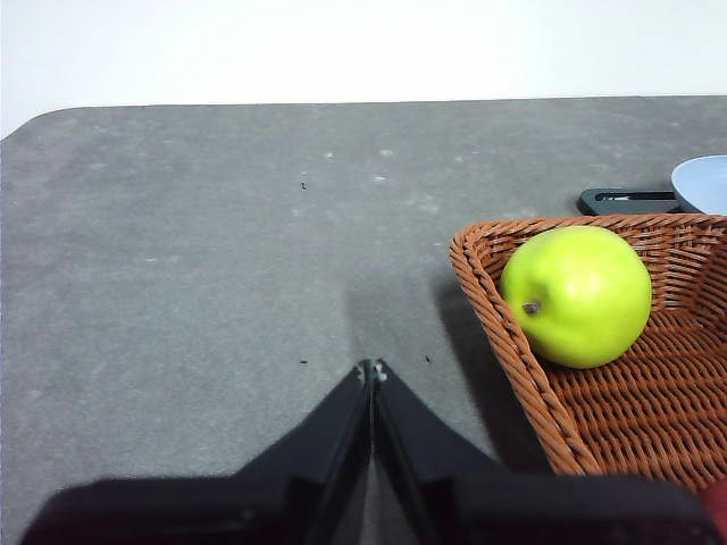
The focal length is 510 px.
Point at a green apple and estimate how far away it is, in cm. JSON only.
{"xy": [574, 284], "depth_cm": 24.5}
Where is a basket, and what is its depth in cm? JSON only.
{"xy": [644, 413], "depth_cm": 26.0}
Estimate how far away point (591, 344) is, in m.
0.247
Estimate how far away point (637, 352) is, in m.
0.299
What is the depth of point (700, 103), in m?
0.771
